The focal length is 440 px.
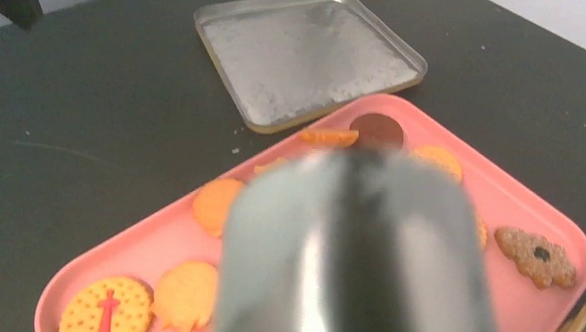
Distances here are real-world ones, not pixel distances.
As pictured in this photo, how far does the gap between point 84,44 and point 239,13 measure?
0.155 metres

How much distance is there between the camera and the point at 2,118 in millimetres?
367

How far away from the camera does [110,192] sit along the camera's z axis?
322 mm

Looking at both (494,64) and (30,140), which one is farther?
(494,64)

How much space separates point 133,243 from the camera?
0.292 metres

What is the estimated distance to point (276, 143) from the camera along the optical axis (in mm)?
356

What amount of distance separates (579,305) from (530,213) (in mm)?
70

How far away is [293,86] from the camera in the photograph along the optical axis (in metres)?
0.395

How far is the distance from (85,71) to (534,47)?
1.525 feet

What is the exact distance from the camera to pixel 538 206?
1.011 feet

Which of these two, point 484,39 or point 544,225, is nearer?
point 544,225

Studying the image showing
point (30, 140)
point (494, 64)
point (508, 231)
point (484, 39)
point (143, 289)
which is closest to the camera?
point (143, 289)

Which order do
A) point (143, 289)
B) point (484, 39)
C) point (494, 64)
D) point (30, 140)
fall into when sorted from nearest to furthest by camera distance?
point (143, 289)
point (30, 140)
point (494, 64)
point (484, 39)

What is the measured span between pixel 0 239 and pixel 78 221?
0.045 m

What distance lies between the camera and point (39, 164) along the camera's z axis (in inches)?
13.27

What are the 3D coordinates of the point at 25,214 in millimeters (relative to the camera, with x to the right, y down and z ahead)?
(-177, 32, 309)

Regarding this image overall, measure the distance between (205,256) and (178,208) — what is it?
0.038m

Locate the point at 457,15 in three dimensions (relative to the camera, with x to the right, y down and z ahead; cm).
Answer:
(19.9, -18.2, 50.0)

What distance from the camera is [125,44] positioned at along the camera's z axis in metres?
0.436

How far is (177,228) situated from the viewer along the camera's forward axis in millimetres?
300

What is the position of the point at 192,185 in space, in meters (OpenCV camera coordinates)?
(-0.072, 0.014, 0.328)

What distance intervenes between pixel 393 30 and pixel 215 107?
8.78 inches

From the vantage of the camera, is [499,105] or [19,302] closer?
[19,302]
